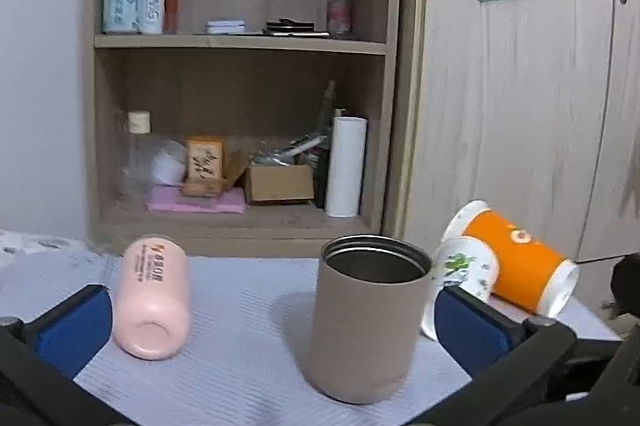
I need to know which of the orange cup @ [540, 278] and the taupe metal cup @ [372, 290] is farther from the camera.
the orange cup

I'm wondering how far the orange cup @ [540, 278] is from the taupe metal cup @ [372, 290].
~23.4 centimetres

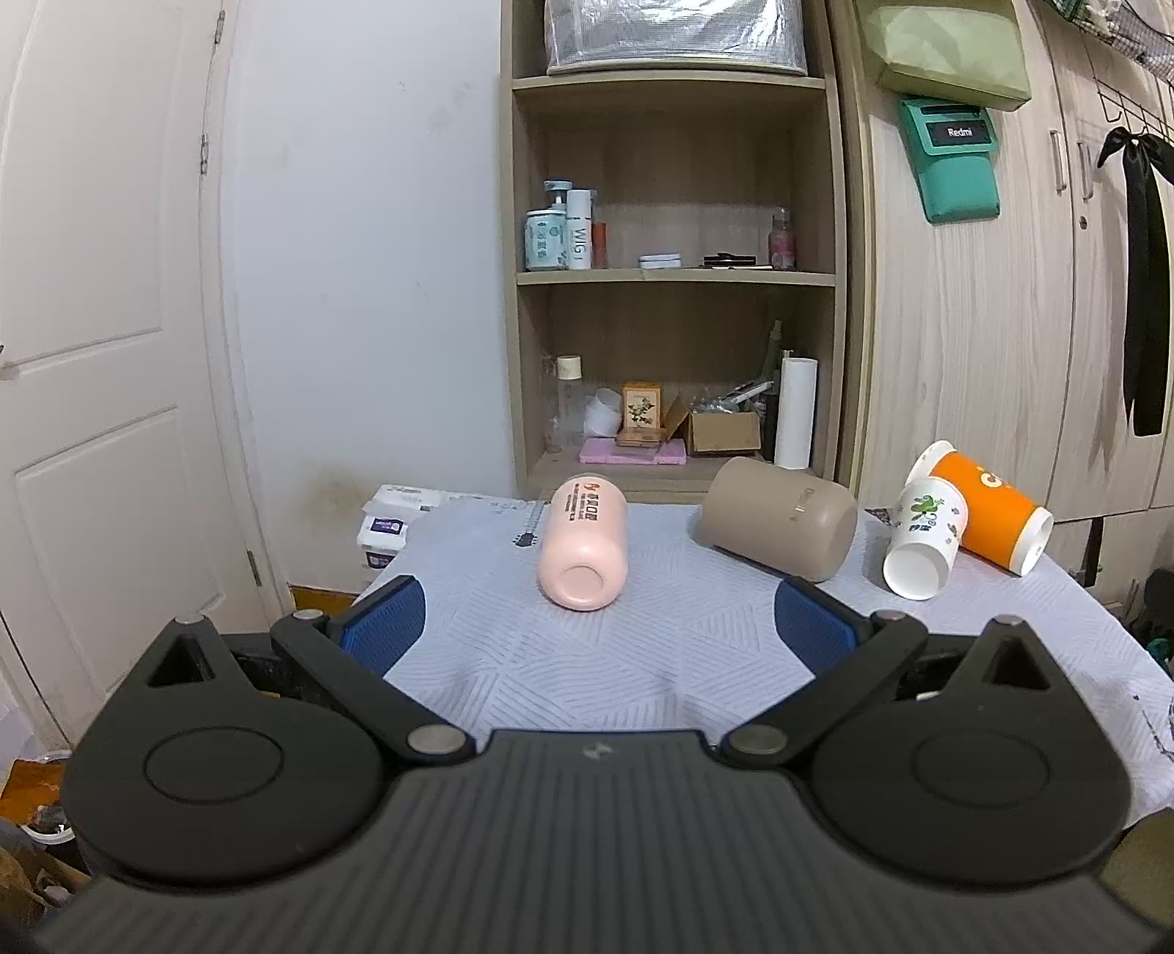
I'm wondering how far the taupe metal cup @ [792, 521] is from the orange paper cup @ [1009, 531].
~20.0 centimetres

